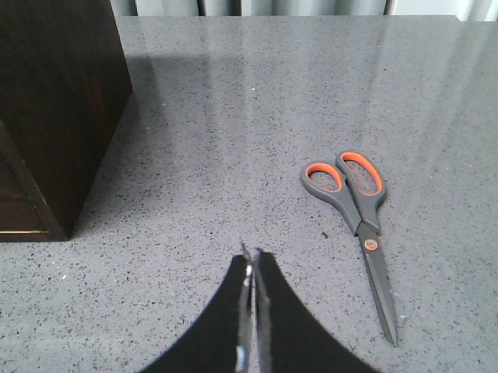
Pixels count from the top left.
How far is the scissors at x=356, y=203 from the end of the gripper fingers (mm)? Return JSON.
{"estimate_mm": 254}

